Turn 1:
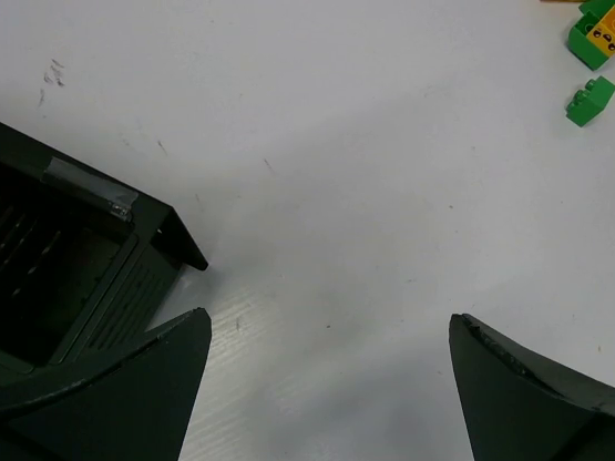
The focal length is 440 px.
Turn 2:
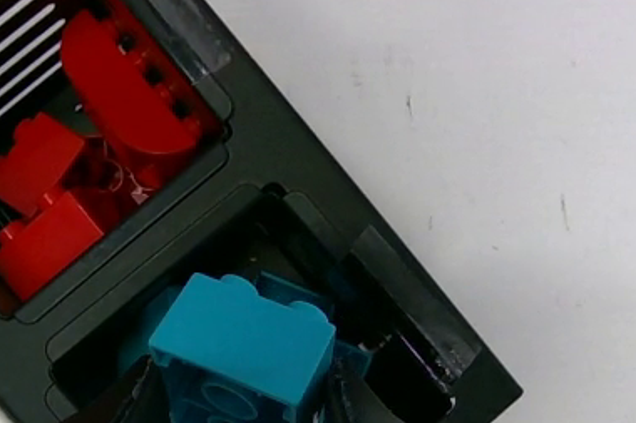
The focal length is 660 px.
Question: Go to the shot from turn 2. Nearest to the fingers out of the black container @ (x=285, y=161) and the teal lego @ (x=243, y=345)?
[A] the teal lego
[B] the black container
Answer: A

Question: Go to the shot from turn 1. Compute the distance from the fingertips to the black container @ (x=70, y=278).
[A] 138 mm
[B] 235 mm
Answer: B

